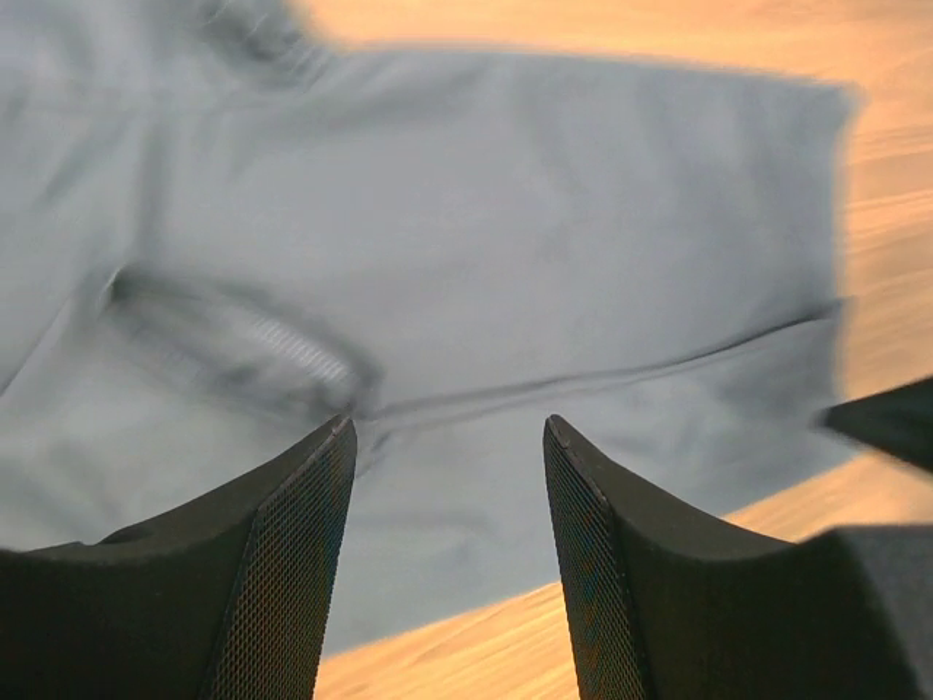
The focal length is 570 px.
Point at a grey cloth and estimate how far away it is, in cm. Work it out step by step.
Location: (585, 239)
Edge pixels: (425, 48), (425, 621)
Size in pixels = 621 - 48 = 573 px
Physical size ≈ 30.4 cm
Depth = focal length · physical size / size in pixels = 570 · 30.4 / 573 = 30.2 cm
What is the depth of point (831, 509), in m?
0.455
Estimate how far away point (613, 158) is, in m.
0.338
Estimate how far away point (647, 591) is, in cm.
6.1
